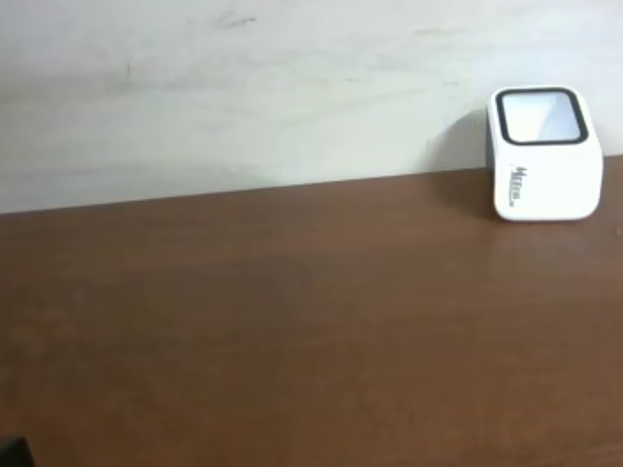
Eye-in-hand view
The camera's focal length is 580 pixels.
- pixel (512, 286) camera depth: 42.5 centimetres
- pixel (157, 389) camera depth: 36.1 centimetres
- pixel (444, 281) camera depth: 43.9 centimetres
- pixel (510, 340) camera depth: 37.2 centimetres
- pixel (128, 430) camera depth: 33.2 centimetres
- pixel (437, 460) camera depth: 29.2 centimetres
